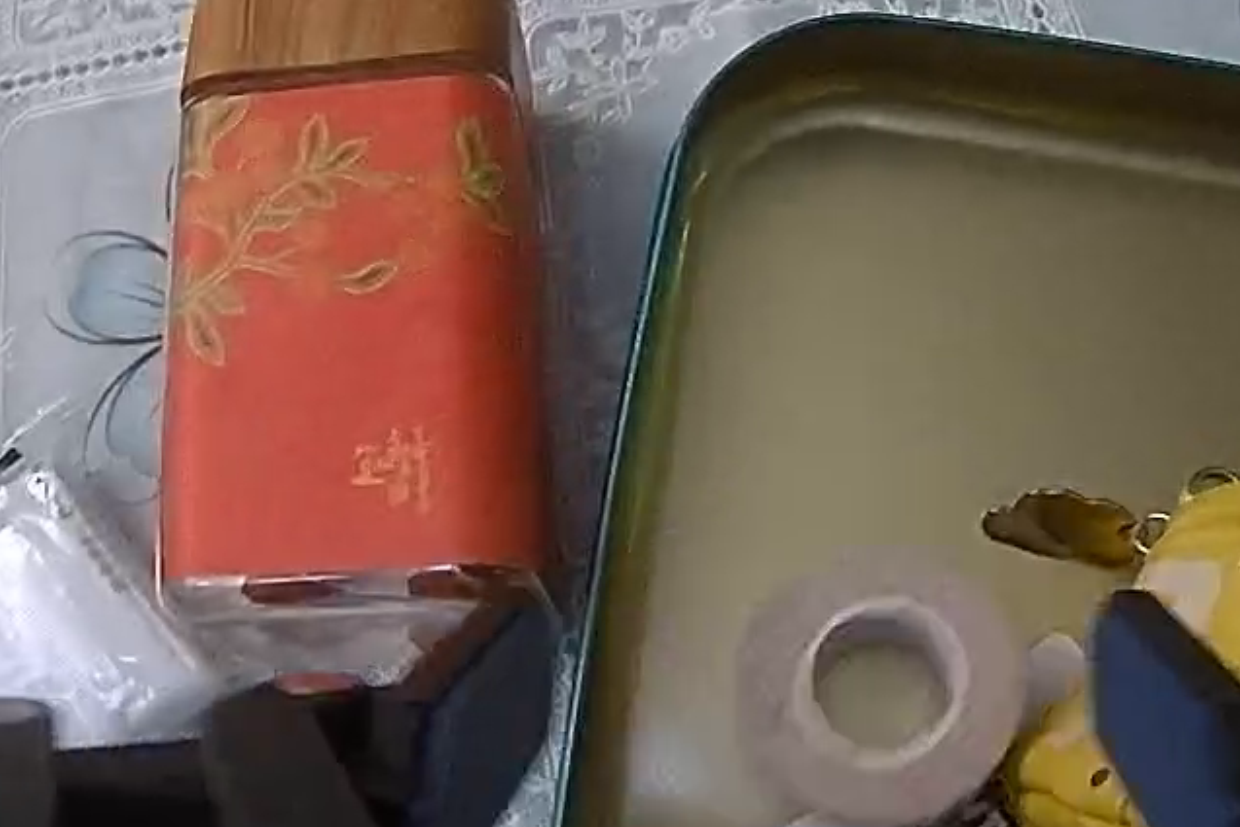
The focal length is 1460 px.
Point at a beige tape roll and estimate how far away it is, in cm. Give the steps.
Pixel: (884, 600)
Edges: (738, 705), (1025, 679)
Size in pixels = sqrt((1025 - 738)^2 + (705 - 679)^2) = 288 px
True size ≈ 4.9 cm
Depth = focal length * true size / size in pixels = 1460 * 4.9 / 288 = 24.8 cm
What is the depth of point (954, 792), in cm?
23.3
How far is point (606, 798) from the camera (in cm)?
24.9
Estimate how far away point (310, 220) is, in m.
0.227
